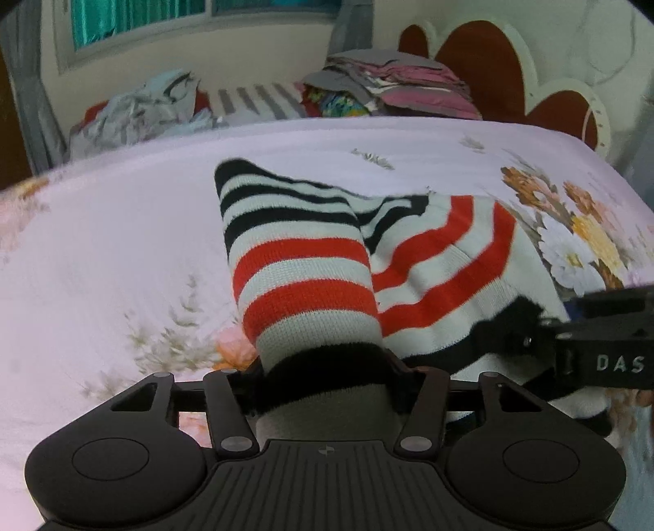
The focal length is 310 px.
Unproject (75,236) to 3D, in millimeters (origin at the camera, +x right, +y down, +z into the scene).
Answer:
(-273, -50, 244)

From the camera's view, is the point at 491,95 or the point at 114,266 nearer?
the point at 114,266

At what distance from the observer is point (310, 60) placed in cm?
143.0

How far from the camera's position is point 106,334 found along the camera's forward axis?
0.188m

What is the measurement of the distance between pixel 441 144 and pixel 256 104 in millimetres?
1101

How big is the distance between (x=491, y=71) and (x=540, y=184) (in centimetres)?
101.8

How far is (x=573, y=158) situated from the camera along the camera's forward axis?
0.520 metres

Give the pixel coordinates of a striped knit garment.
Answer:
(302, 278)

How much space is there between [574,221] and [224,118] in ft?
4.076

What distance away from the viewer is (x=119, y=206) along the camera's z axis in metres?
0.279

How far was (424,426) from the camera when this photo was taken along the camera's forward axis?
0.221 ft

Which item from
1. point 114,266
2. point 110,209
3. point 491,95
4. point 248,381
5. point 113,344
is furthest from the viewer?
point 491,95

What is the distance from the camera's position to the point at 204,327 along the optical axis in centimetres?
20.7

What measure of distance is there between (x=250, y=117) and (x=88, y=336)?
1.184 m

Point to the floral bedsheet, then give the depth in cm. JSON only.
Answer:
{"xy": [102, 253], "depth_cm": 23.5}

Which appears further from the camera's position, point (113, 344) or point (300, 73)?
point (300, 73)

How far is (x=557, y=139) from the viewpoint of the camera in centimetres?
57.3

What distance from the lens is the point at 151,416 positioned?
64mm

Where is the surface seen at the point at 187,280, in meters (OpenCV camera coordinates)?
(-0.114, -0.001, 0.231)
